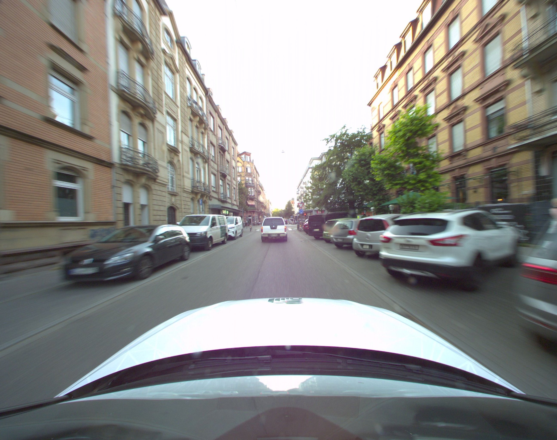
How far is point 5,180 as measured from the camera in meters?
5.80

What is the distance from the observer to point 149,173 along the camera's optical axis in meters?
11.5

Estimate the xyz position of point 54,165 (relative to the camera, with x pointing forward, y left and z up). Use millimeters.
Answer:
(7086, 7764, 1790)

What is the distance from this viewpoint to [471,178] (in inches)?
498

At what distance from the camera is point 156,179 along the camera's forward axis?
503 inches

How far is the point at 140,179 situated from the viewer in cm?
1118

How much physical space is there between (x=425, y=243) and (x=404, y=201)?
33.9 feet

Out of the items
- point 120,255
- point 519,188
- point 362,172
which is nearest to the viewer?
point 120,255

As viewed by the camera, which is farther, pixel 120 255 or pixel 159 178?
pixel 159 178

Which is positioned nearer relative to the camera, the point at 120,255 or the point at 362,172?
the point at 120,255

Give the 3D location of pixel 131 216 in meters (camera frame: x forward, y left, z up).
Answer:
(12.88, 9.33, 0.16)

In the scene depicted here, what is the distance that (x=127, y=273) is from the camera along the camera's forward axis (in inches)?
200

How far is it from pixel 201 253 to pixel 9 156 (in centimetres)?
654

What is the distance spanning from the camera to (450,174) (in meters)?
15.0

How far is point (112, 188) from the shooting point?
31.6 feet

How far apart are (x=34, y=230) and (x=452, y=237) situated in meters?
11.3

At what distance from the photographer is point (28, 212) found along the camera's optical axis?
249 inches

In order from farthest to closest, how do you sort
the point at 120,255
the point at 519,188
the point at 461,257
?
1. the point at 519,188
2. the point at 120,255
3. the point at 461,257

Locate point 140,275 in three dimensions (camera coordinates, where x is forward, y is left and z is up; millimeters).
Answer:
(5431, 3702, -1446)

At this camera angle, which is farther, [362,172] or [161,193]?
[362,172]

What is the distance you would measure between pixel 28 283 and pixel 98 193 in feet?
14.4

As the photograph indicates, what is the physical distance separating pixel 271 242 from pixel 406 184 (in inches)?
388

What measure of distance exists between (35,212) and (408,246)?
10.6 m
